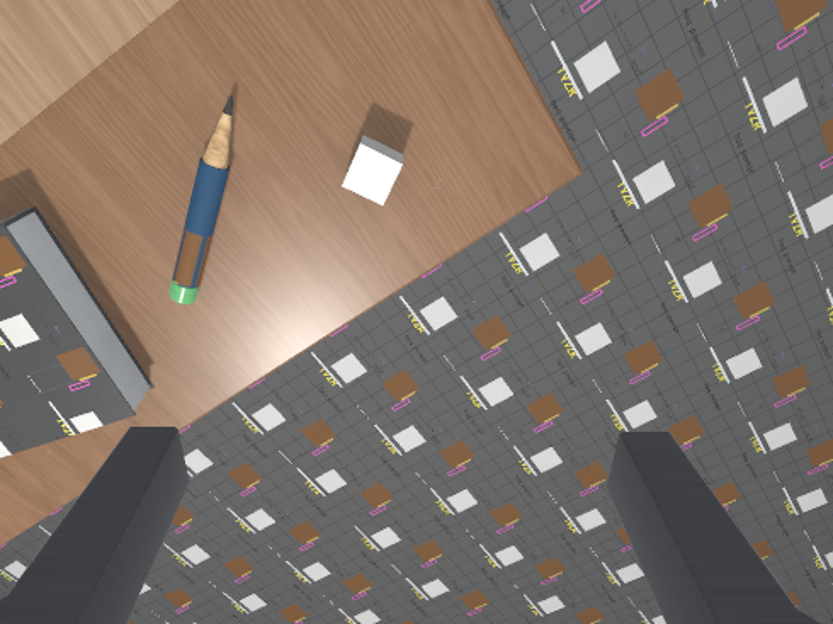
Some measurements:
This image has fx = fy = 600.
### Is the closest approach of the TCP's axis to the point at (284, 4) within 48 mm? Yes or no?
no

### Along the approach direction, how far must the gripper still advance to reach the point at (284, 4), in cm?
23.0 cm

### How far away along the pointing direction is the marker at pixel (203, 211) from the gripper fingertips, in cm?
21.5 cm

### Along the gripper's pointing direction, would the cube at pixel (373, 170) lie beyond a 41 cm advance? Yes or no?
no

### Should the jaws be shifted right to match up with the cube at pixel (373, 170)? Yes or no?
no

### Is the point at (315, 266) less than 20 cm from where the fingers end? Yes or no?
no

